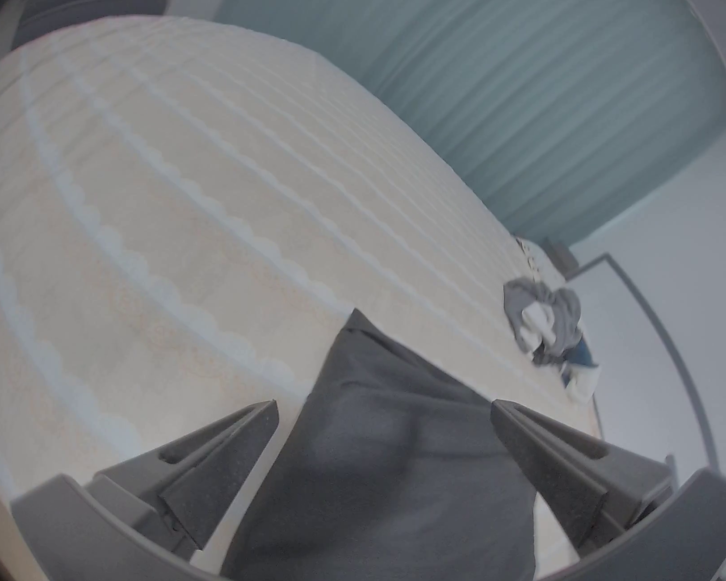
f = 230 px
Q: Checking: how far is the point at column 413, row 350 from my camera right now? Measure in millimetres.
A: 220
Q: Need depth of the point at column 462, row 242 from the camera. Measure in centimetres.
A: 48.5
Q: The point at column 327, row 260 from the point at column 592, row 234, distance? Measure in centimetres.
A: 195.2
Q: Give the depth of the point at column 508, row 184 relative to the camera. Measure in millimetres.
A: 1253
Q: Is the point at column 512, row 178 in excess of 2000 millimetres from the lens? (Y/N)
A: N
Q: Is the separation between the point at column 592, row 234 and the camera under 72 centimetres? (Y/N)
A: N
